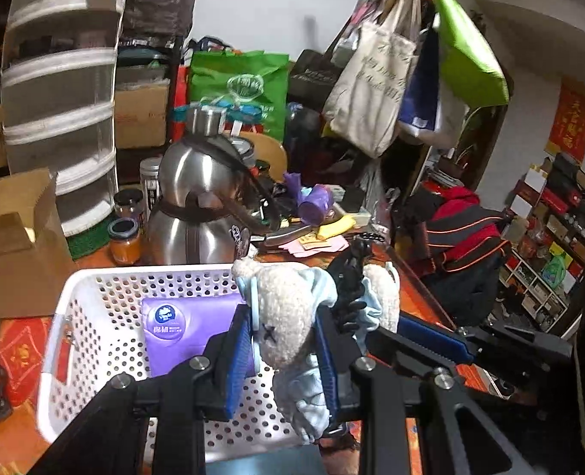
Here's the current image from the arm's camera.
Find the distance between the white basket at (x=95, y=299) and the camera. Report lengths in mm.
251 mm
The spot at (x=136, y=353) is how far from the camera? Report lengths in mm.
293 mm
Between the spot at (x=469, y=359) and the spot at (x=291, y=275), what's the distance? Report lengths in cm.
11.8 cm
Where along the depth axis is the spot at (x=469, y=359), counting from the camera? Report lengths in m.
0.117 m
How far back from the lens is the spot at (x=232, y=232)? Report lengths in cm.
36.7 cm
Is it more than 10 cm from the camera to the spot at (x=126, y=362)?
yes
